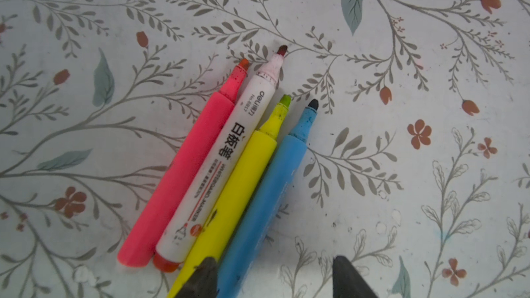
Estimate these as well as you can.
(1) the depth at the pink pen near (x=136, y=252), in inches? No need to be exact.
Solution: 4 in.
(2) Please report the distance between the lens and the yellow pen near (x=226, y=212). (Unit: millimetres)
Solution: 115 mm.
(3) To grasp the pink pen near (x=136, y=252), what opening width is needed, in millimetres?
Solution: 13 mm.
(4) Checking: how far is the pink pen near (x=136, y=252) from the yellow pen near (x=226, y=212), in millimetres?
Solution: 46 mm.
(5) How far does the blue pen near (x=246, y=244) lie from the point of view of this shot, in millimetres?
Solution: 115 mm.
